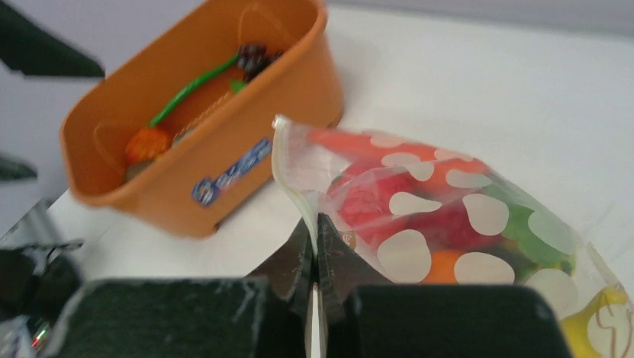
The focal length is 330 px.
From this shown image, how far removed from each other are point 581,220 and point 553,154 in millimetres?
85

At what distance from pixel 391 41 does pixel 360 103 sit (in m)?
0.150

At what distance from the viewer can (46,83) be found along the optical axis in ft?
2.045

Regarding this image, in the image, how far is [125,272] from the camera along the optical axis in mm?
514

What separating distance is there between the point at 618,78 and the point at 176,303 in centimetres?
55.4

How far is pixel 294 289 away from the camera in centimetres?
7.1

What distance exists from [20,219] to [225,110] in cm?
65.4

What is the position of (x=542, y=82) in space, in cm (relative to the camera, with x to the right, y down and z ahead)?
(30.2, -13.0, 43.8)

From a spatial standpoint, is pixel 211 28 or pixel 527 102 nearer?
pixel 527 102

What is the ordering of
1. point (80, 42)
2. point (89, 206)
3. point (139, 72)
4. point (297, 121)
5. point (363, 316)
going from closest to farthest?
point (363, 316) → point (89, 206) → point (297, 121) → point (139, 72) → point (80, 42)

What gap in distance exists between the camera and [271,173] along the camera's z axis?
0.478 meters

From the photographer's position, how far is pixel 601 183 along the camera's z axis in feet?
1.137

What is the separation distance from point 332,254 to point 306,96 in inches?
14.02

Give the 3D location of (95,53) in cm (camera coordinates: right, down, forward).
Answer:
(-45.8, -25.9, 67.9)

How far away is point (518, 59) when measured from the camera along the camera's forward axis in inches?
18.52

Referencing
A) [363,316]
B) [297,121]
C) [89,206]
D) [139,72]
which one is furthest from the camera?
[139,72]

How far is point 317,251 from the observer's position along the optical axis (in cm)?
10.3

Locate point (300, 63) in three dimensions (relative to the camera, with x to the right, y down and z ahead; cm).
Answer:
(-1.9, -13.6, 38.8)

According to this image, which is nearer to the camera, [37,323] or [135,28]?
[37,323]

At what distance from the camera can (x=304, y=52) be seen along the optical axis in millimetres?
375

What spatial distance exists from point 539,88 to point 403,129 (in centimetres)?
18.3

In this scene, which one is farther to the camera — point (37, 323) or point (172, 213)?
point (37, 323)

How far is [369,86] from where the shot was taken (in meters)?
0.546
